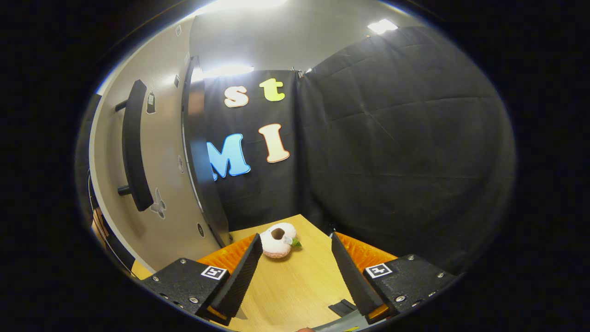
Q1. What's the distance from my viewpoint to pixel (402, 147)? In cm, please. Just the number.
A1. 50.4

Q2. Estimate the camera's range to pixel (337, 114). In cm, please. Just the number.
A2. 77.7

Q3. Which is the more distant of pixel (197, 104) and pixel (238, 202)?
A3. pixel (238, 202)

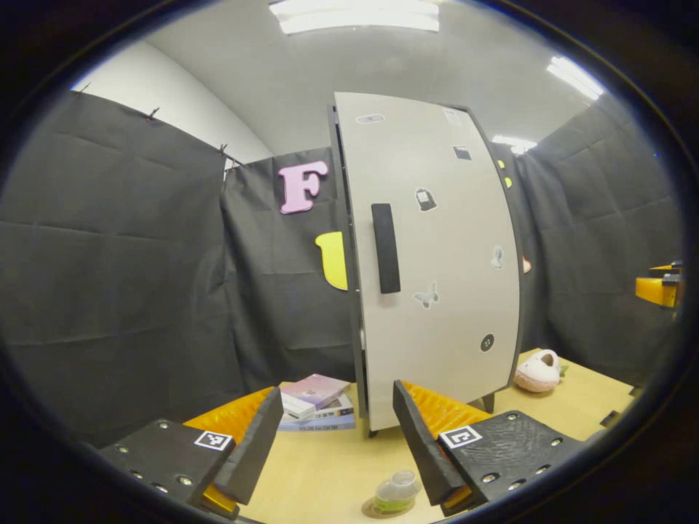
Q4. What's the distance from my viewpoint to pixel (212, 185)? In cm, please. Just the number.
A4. 109.3

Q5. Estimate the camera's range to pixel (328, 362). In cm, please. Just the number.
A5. 95.4

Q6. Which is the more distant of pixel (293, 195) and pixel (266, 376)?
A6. pixel (293, 195)

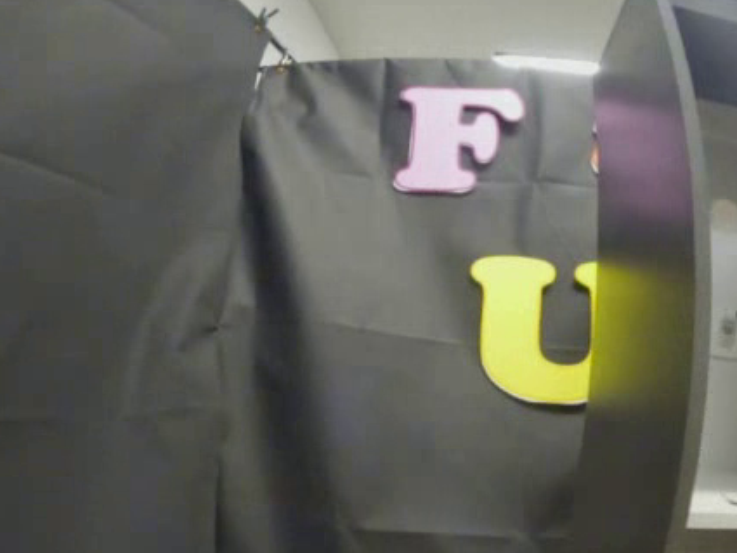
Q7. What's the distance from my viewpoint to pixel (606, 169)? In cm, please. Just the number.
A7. 69.2

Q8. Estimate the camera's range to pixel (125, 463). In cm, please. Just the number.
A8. 77.0

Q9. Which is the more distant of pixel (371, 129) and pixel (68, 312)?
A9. pixel (371, 129)

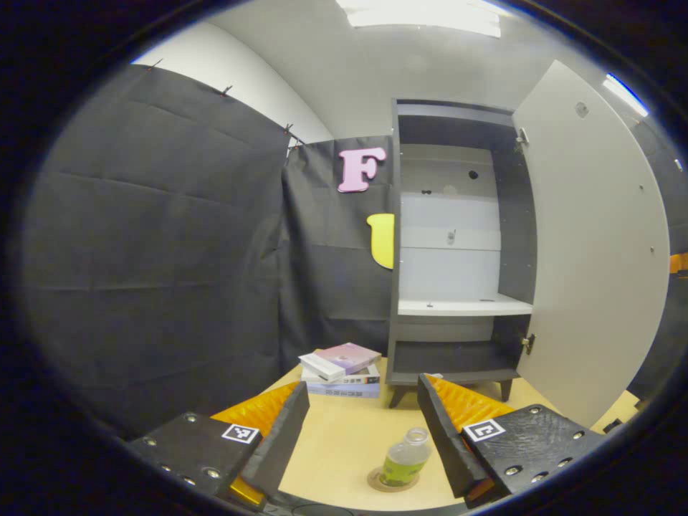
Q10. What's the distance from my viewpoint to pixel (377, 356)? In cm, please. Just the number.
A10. 71.1

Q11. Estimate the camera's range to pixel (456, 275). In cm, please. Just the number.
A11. 70.6

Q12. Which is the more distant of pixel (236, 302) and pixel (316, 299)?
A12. pixel (316, 299)

